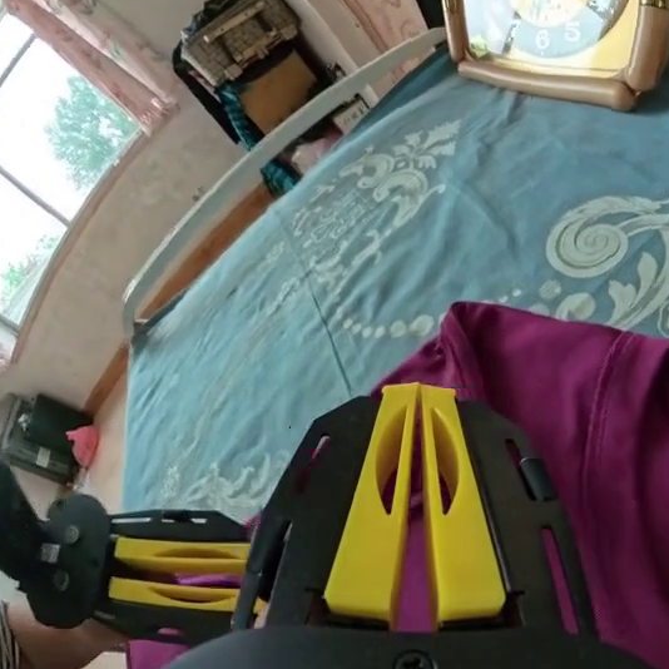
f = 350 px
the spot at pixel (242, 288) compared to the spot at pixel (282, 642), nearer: spot at pixel (282, 642)
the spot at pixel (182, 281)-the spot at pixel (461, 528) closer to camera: spot at pixel (461, 528)
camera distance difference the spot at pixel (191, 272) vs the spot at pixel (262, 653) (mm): 2975
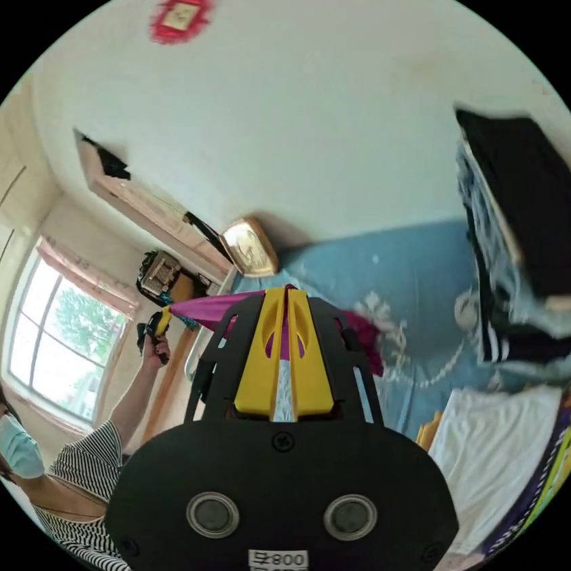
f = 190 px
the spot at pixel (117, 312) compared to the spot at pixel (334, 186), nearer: spot at pixel (334, 186)
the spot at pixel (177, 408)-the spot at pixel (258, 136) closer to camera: spot at pixel (258, 136)
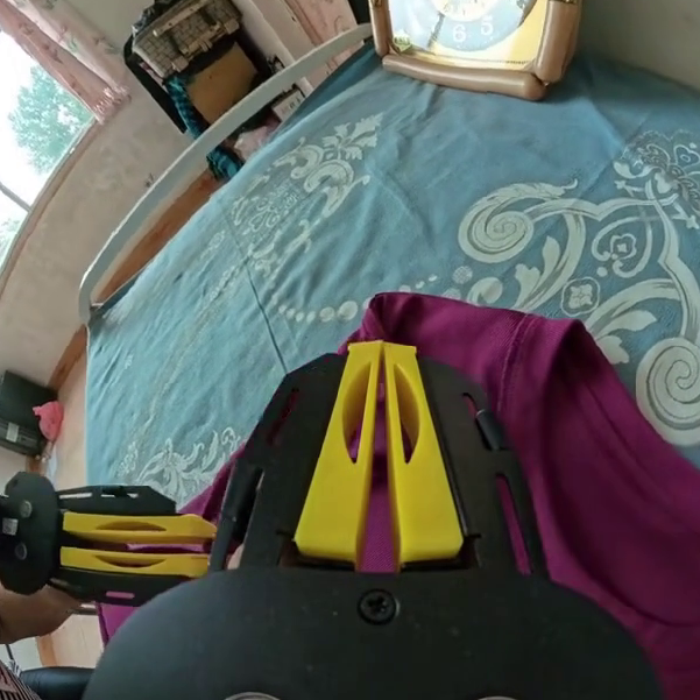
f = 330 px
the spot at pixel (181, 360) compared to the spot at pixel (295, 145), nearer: spot at pixel (181, 360)
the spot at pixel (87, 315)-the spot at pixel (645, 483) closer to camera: spot at pixel (645, 483)
